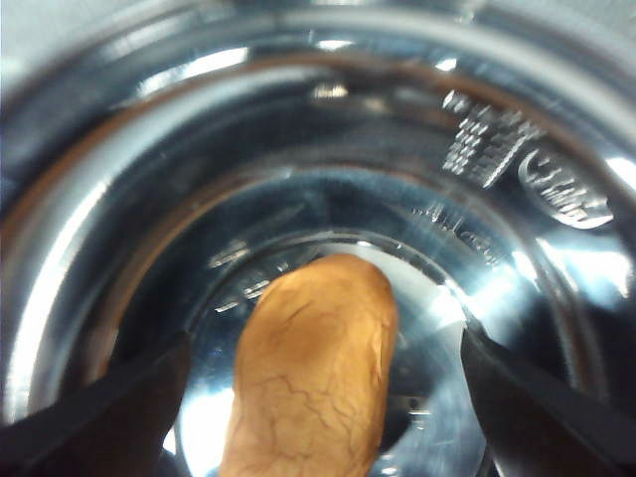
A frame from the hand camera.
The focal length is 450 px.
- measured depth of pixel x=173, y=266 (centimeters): 18.6
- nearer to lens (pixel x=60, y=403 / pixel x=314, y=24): pixel x=60, y=403
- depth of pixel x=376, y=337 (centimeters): 13.2
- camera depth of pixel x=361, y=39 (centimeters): 12.0
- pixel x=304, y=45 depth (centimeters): 12.3
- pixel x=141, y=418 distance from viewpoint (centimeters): 9.6
